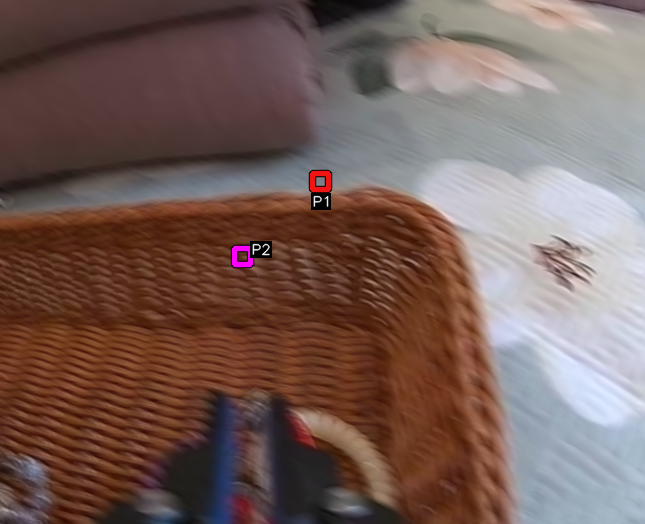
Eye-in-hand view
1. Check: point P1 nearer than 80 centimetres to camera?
yes
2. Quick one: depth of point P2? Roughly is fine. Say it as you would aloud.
twenty-two centimetres
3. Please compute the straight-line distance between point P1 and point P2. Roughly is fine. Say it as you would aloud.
thirteen centimetres
